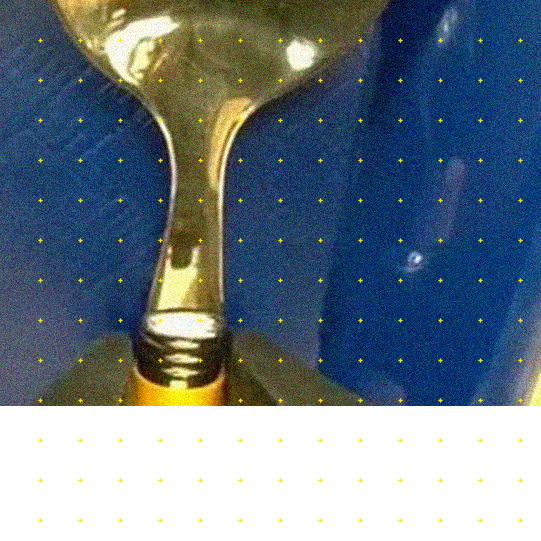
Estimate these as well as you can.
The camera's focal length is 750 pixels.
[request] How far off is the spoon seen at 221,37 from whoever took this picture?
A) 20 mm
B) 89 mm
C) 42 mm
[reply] B)
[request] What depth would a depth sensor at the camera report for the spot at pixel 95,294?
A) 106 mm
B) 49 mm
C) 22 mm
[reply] A)
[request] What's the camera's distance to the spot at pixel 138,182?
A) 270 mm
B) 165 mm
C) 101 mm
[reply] C)
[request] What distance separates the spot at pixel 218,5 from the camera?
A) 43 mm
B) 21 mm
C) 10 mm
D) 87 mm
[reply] D)
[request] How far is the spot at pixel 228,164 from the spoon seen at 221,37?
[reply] 19 mm.
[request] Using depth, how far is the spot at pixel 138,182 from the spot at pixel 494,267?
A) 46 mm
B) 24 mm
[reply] A)
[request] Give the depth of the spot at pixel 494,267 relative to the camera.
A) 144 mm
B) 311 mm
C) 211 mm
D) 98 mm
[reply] D)
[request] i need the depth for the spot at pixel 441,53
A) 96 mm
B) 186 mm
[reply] A)
